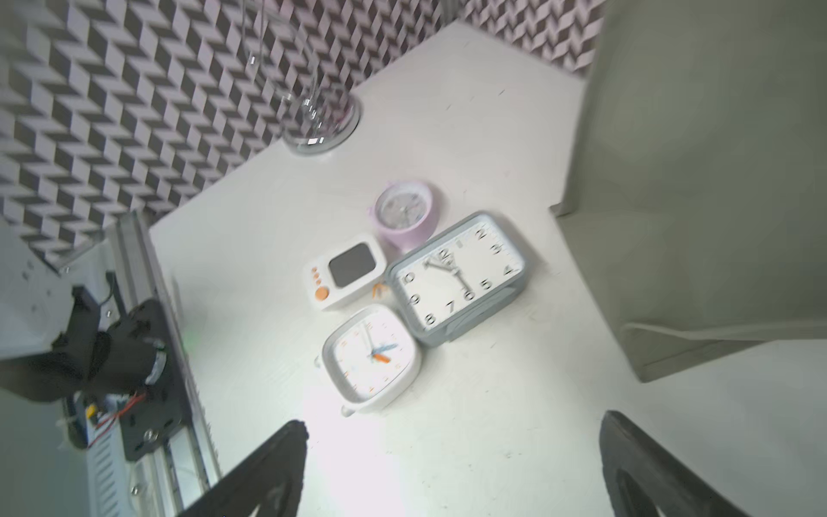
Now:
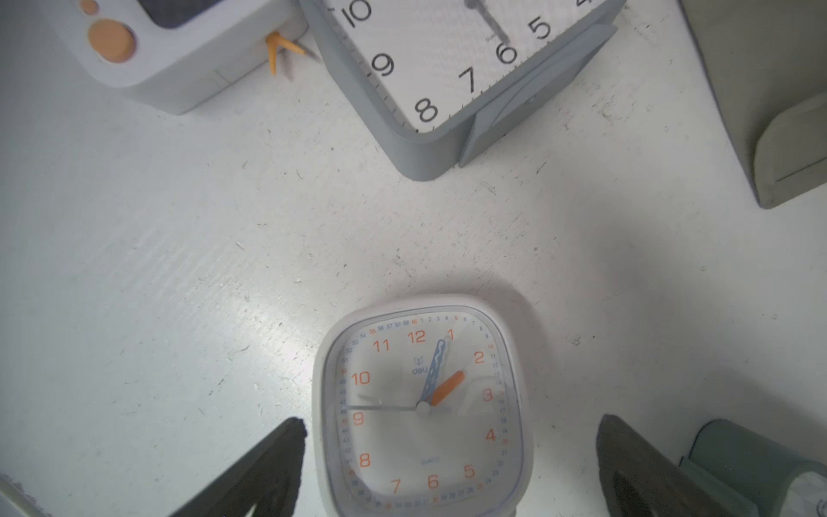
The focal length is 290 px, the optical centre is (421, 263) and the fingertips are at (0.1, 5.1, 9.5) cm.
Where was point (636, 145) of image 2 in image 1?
[551, 336]
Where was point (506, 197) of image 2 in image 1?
[472, 360]
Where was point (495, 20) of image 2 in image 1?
[465, 281]
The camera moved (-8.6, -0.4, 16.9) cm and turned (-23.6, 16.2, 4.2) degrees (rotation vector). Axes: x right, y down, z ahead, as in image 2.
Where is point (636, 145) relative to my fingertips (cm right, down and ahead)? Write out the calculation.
Same point in image 1: (551, 336)
Lens distortion: small
With the camera's turn undone = (551, 336) rotated by (23.6, -16.2, -4.2) degrees = (460, 207)
Disparity in x = 460 − 636 = -176 px
Pixels from centre = 460 − 421 = 39 px
Depth = (focal length × move right − pixels from centre × move ahead) ÷ disparity = (290 × (-8.6) − 39 × 16.9) ÷ (-176) = (-2494 − 659.1) ÷ (-176) = -3153.1 ÷ (-176) = 17.9 cm
Right of the camera ≈ 13.3 cm
Down from the camera ≈ -6.8 cm
Offset = (right, down, depth) − fingertips = (13.3, -6.8, 17.9) − (0.1, 5.1, 9.5) = (13.2, -11.9, 8.4) cm
Is that point where the fingertips would close? no
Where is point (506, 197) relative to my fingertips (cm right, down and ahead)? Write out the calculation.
Same point in image 1: (472, 360)
Lens distortion: small
With the camera's turn undone = (472, 360) rotated by (23.6, -16.2, -4.2) degrees = (390, 235)
Disparity in x = 390 − 506 = -116 px
Pixels from centre = 390 − 421 = -31 px
Depth = (focal length × move right − pixels from centre × move ahead) ÷ disparity = (290 × (-8.6) − (-31) × 16.9) ÷ (-116) = (-2494 − (-523.9)) ÷ (-116) = -1970.1 ÷ (-116) = 17.0 cm
Right of the camera ≈ 5.0 cm
Down from the camera ≈ -3.6 cm
Offset = (right, down, depth) − fingertips = (5.0, -3.6, 17.0) − (0.1, 5.1, 9.5) = (4.9, -8.7, 7.5) cm
Is that point where the fingertips would close? no
